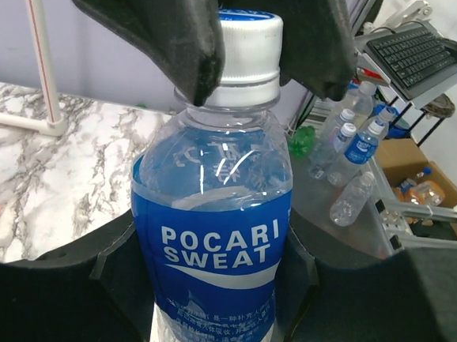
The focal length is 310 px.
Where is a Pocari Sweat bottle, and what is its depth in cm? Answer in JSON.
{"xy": [213, 178], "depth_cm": 8.7}
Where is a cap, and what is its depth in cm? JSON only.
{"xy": [251, 31], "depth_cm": 7.6}
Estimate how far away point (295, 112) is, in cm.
93.2
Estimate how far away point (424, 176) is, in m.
1.382
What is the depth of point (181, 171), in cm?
8.9
